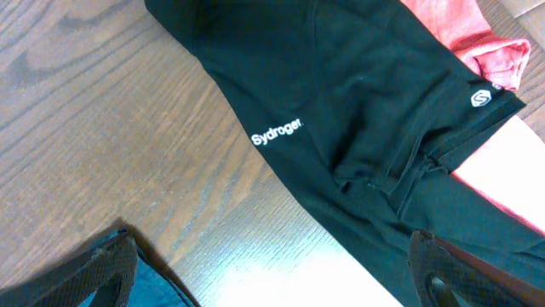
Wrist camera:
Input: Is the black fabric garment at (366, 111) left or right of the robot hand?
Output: right
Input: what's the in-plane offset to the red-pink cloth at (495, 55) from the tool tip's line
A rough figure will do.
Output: right 0.24 m and up 0.04 m
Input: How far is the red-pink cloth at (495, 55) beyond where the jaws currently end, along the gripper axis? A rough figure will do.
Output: 0.23 m
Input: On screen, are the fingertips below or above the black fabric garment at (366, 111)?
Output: below
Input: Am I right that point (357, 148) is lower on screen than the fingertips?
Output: no
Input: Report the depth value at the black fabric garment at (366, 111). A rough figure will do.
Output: 0.29 m
